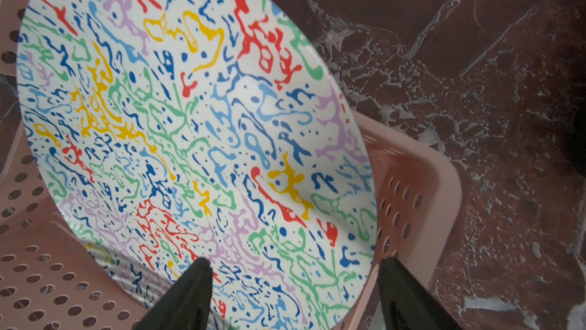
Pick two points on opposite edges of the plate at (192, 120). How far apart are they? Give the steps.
Actual span ≈ 22.8 cm
Edges: (26, 9), (371, 266)
Span in pixels = √((371 − 26)² + (266 − 9)²) = 430 px
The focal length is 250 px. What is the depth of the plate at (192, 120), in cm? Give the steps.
Depth = focal length × actual span / span in pixels = 250 × 22.8 / 430 = 13.3 cm
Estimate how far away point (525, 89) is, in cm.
18.0
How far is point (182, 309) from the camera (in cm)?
7.2
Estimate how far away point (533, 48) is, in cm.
18.0
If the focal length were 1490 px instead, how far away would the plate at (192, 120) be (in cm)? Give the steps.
Depth = focal length × actual span / span in pixels = 1490 × 22.8 / 430 = 79.0 cm
